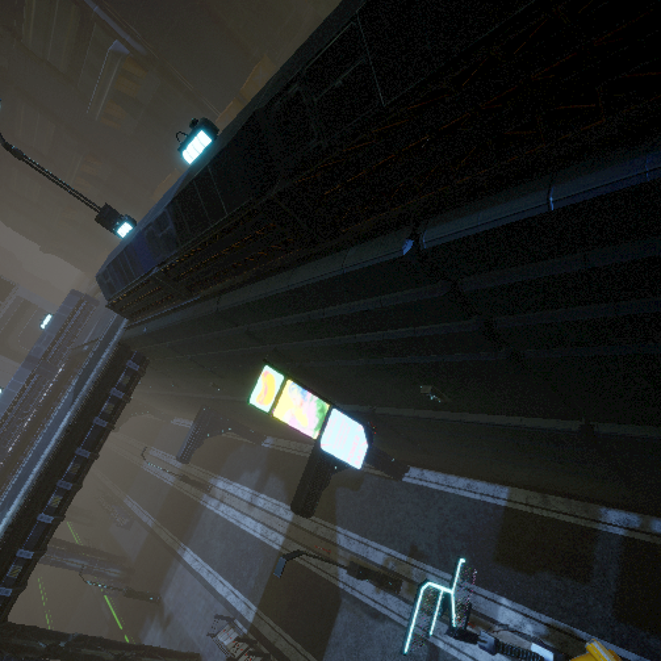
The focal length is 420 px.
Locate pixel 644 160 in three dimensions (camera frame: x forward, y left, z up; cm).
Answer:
(378, -260, 139)

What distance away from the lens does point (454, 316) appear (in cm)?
657

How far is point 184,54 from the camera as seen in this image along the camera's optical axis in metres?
22.6

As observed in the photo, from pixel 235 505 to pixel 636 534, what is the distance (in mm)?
20806

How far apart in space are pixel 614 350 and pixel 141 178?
36065 mm

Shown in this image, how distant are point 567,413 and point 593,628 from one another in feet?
24.3

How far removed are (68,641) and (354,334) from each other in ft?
64.6

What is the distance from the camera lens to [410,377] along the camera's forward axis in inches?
368

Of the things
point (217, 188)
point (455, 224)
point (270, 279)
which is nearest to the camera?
point (455, 224)

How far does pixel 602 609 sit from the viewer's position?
11470 mm

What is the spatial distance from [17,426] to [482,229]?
31.7 metres

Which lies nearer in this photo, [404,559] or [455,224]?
[455,224]

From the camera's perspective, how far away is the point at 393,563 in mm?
16329

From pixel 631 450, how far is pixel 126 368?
17.3 metres

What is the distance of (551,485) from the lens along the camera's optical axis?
1355 centimetres

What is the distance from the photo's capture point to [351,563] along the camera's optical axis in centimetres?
1468

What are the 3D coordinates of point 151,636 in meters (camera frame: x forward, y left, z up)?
(24.43, 11.22, -19.22)

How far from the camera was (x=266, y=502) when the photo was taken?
78.3 ft

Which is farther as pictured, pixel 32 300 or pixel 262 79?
pixel 32 300

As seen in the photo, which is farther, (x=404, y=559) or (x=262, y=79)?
(x=262, y=79)

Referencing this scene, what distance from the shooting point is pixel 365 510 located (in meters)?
18.7

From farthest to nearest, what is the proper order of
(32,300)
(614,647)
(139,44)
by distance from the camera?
1. (32,300)
2. (139,44)
3. (614,647)

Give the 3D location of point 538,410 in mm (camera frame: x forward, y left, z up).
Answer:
(8983, -4310, -1709)
